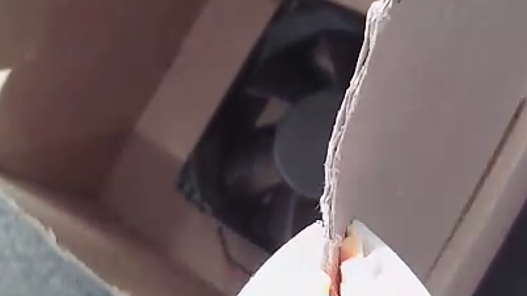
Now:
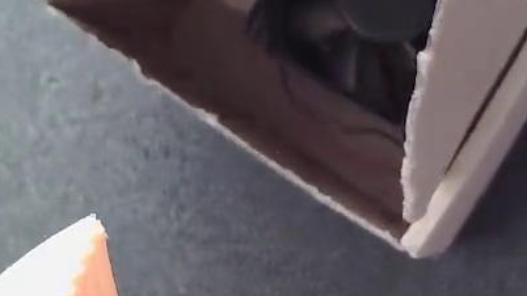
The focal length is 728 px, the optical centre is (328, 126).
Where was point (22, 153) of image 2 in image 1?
out of view
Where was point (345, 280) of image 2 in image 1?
out of view
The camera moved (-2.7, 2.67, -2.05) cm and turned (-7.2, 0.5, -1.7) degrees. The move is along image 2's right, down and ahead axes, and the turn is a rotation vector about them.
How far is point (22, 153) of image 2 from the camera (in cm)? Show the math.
Match in image 1: out of view, so can't triangulate
Depth by eye ~ 36.1 cm
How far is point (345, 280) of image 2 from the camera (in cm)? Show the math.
Match in image 1: out of view, so can't triangulate
Depth by eye ~ 30.6 cm
